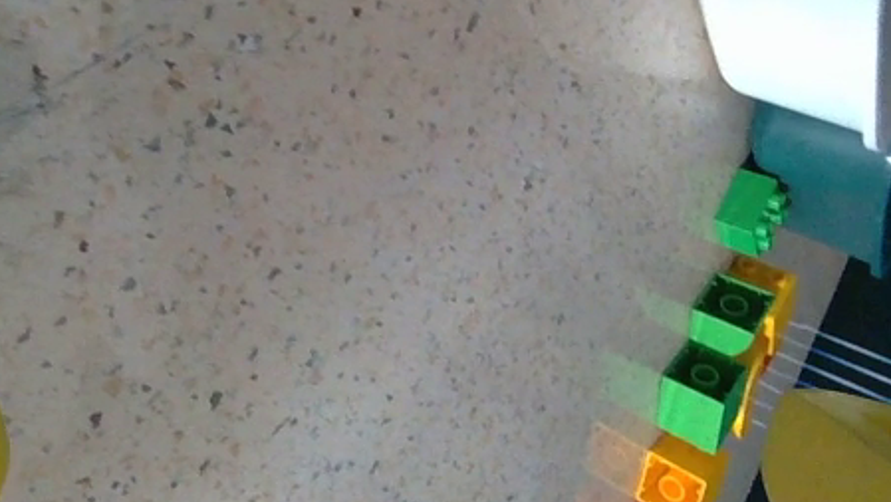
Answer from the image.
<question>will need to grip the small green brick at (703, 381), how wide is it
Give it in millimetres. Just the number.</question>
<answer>38</answer>
